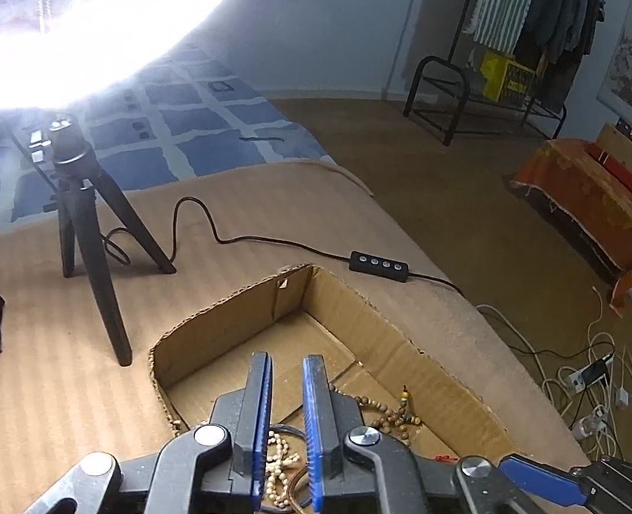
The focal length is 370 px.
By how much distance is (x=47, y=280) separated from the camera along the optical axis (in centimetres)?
31.2

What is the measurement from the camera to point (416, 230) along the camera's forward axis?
110.0 centimetres

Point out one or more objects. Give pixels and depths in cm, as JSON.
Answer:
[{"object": "black tripod", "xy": [87, 229], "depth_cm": 22.9}]

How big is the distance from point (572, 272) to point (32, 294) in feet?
5.05

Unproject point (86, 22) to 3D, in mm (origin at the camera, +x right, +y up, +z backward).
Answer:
(-125, 136, -144)

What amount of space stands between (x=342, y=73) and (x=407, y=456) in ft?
6.42

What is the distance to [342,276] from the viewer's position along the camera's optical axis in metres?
0.41

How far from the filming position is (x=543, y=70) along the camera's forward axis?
176.8 centimetres

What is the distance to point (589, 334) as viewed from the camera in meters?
0.92

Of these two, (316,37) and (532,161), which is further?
(316,37)

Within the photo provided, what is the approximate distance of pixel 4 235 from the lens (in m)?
0.34

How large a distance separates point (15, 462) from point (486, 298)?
40.93 inches

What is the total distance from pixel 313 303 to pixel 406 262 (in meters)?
0.17

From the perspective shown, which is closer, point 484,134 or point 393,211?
point 393,211

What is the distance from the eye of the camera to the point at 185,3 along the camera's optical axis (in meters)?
0.16

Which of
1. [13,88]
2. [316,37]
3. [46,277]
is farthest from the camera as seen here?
[316,37]

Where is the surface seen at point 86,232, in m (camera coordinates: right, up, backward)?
(-0.167, 0.020, -0.229)

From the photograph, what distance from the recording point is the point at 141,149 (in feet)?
1.79
